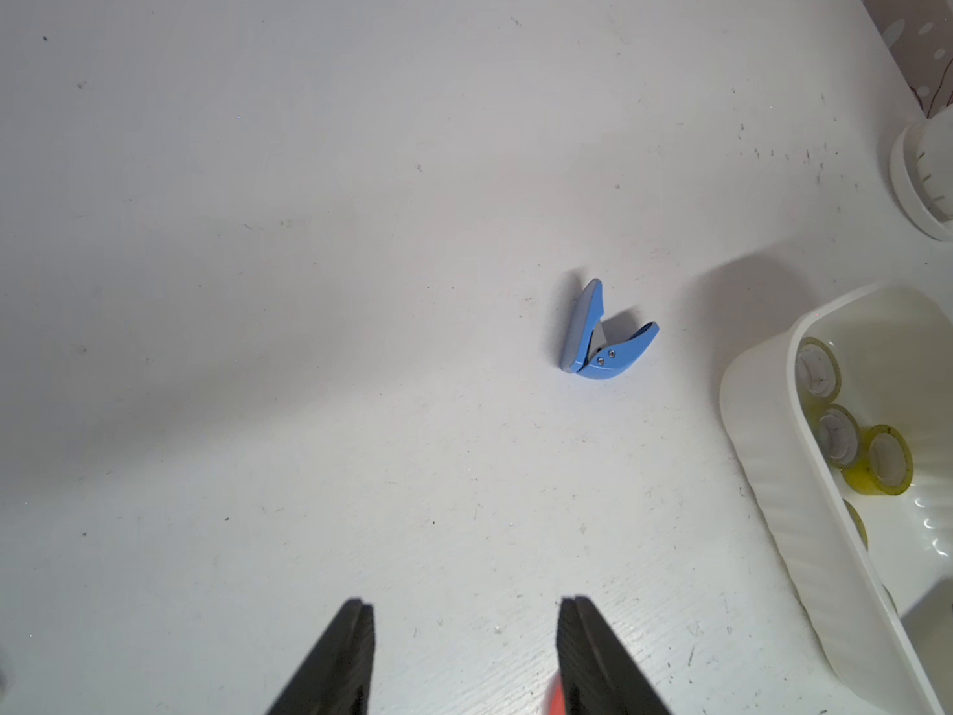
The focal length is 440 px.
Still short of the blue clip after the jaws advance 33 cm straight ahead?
No.

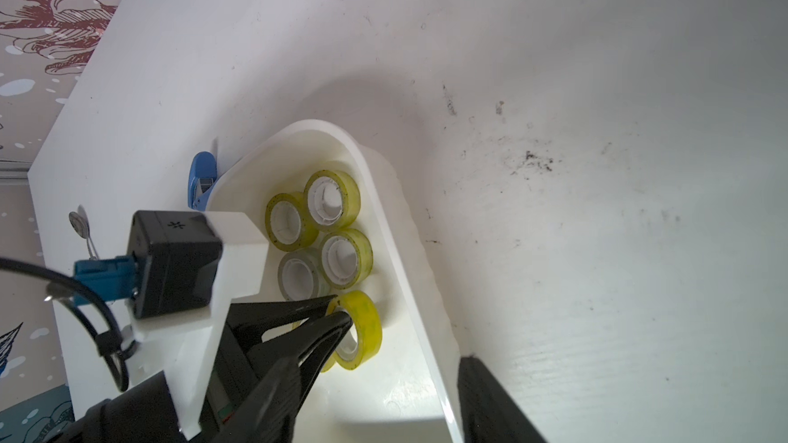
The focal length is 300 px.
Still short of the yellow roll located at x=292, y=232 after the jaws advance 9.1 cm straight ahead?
Yes.

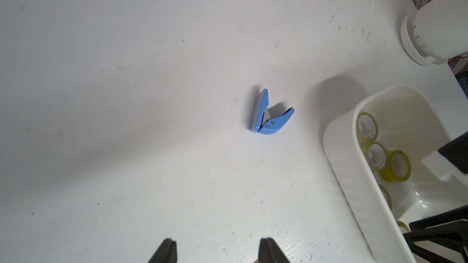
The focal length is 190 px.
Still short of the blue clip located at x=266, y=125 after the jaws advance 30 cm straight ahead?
No.

